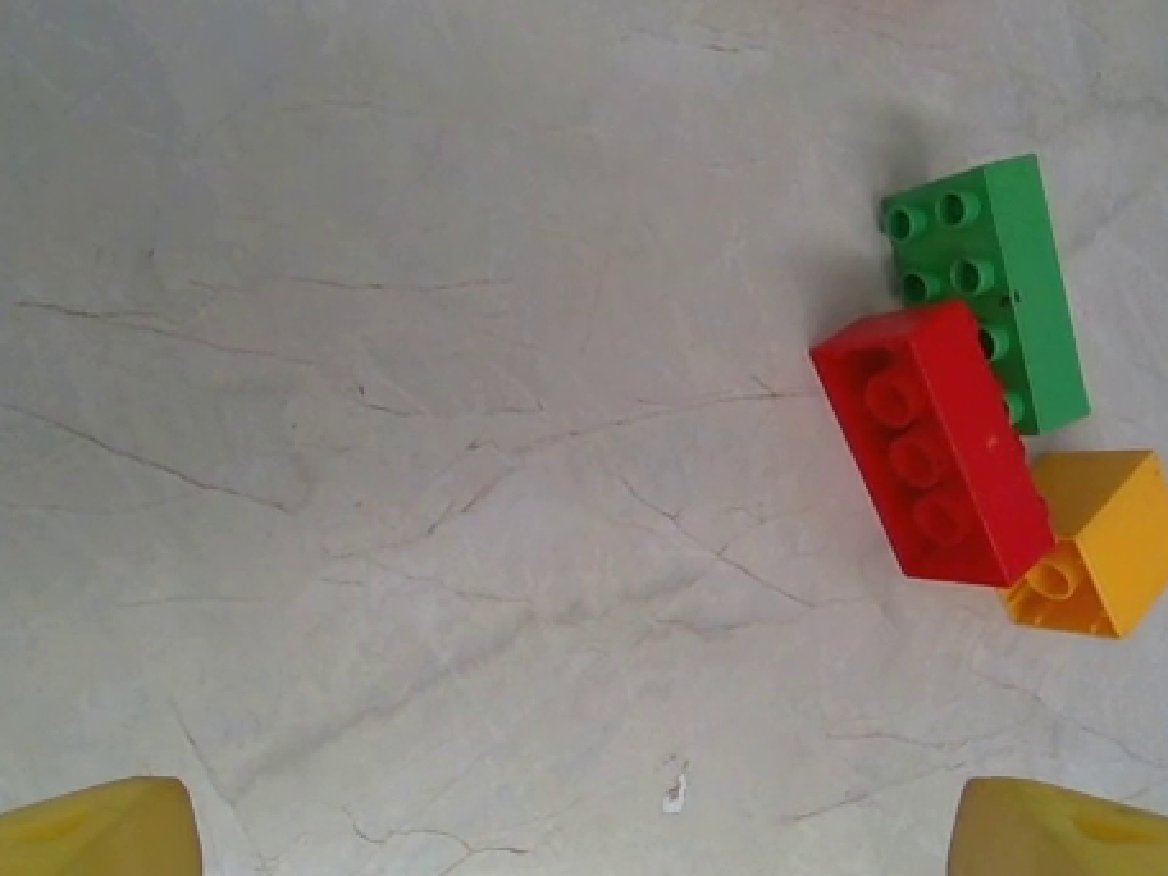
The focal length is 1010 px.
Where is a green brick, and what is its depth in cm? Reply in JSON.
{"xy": [972, 234], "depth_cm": 23.2}
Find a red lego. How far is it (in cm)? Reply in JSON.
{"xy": [915, 393], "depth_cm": 22.2}
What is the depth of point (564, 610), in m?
0.208
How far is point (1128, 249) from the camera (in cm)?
30.0
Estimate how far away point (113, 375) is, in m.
0.168
